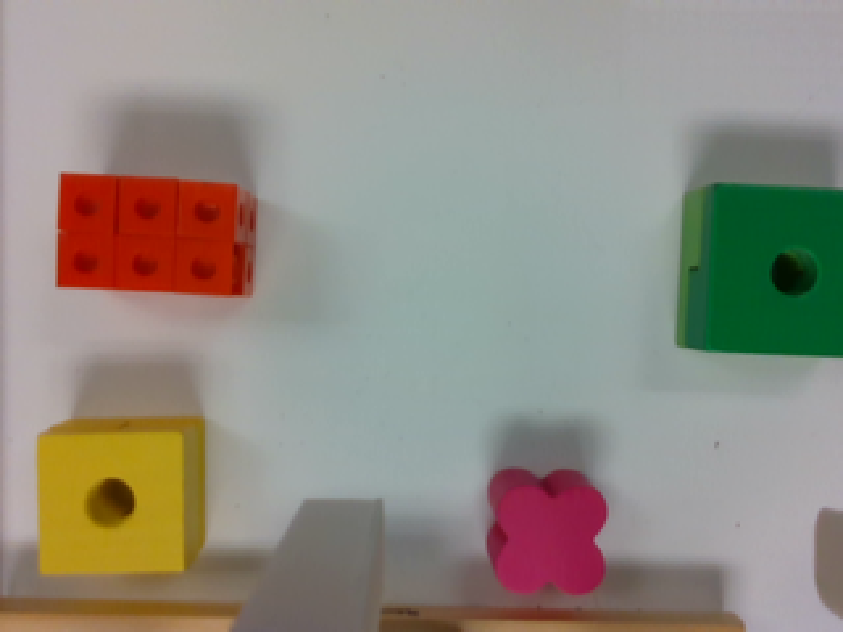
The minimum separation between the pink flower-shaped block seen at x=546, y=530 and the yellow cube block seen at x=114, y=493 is 0.11 m.
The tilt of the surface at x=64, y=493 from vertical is 87°.
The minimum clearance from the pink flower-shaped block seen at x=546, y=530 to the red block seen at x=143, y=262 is 0.13 m.
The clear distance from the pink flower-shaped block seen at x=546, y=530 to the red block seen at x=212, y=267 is 0.12 m.
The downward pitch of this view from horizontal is 87°.
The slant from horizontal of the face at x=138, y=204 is 2°.
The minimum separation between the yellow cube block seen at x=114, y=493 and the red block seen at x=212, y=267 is 0.05 m.
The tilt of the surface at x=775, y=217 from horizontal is 1°.
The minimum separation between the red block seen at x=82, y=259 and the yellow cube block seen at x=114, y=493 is 0.05 m.
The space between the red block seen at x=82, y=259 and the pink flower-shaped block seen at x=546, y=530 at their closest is 0.15 m.
